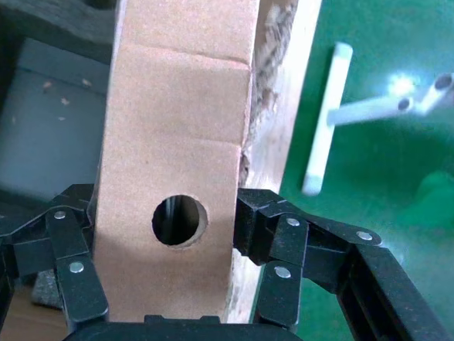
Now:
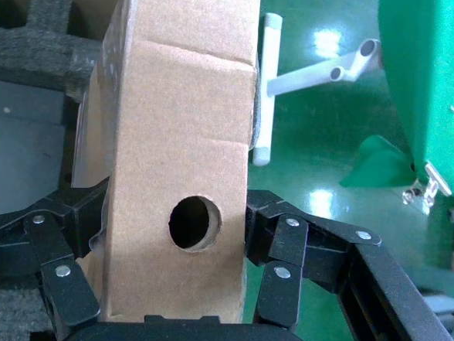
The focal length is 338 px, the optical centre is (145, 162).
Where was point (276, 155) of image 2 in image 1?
[328, 186]
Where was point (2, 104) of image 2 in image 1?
[82, 76]
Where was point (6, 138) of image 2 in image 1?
[80, 107]
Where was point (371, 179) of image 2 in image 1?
[430, 216]
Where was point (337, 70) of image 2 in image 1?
[406, 102]
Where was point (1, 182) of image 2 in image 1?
[69, 146]
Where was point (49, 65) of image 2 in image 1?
hidden
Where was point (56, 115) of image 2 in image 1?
hidden
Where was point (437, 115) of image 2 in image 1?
out of view
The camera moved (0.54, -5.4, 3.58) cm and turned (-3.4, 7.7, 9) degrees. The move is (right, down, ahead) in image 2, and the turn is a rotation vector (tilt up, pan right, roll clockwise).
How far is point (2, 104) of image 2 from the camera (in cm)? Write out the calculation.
Same point in image 1: (82, 76)
Lens distortion: small
Without the rotation = (82, 76) rotated by (3.4, -7.7, -9) degrees = (17, 66)
Shift in y = 66 - 104 = -38 px
Pixels from centre = 66 - 162 = -96 px
Depth = (focal length * move down - pixels from centre * move ahead) / shift = (338 * (-5.4) - (-96) * 3.58) / (-38) = (-1825.2 - (-343.68)) / (-38) = -1481.52 / (-38) = 39.0 cm
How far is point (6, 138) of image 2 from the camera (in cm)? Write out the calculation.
Same point in image 1: (80, 107)
Lens distortion: small
Without the rotation = (80, 107) rotated by (3.4, -7.7, -9) degrees = (21, 99)
Shift in y = 99 - 138 = -39 px
Pixels from centre = 99 - 162 = -63 px
Depth = (focal length * move down - pixels from centre * move ahead) / shift = (338 * (-5.4) - (-63) * 3.58) / (-39) = (-1825.2 - (-225.54)) / (-39) = -1599.66 / (-39) = 41.0 cm
